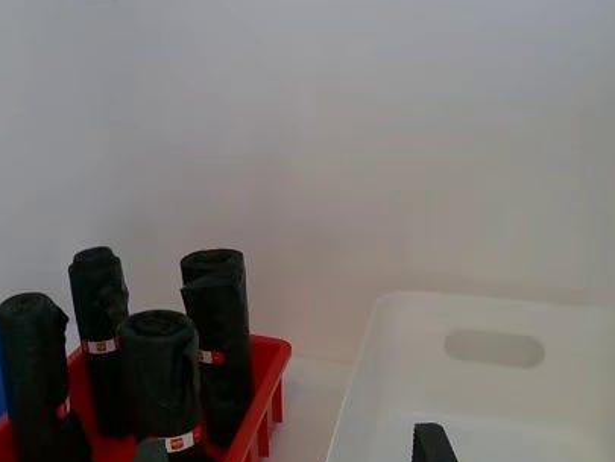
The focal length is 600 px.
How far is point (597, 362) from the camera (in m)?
0.457
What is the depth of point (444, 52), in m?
0.483
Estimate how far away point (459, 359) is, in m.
0.501
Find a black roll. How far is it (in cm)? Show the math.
Location: (55, 459)
Edges: (8, 410), (67, 400)
Size in pixels = sqrt((67 - 8)^2 + (410 - 400)^2) = 60 px
True size: about 3.6 cm
Distance from the camera = focal length * true size / size in pixels = 600 * 3.6 / 60 = 36.0 cm
